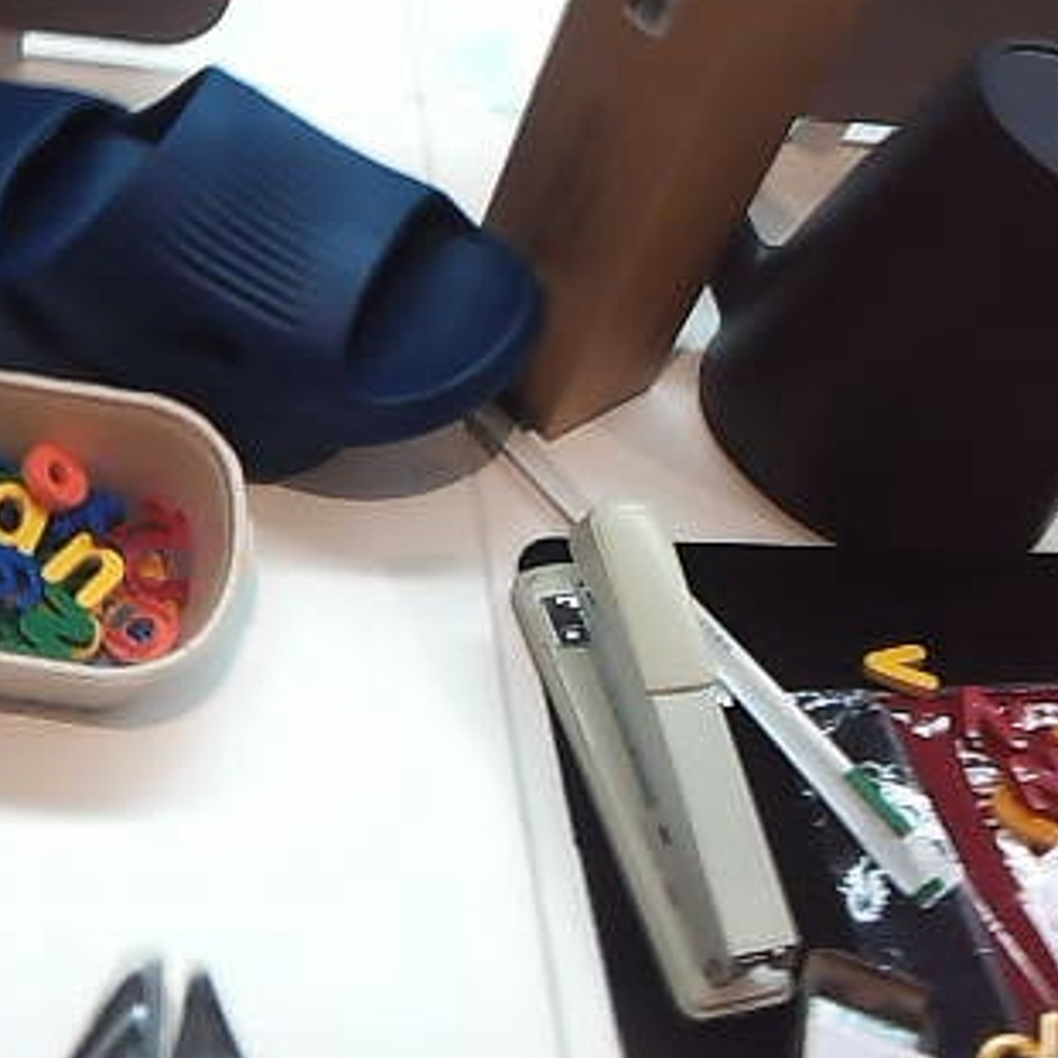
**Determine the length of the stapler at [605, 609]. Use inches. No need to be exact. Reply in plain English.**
Looks like 6 inches.

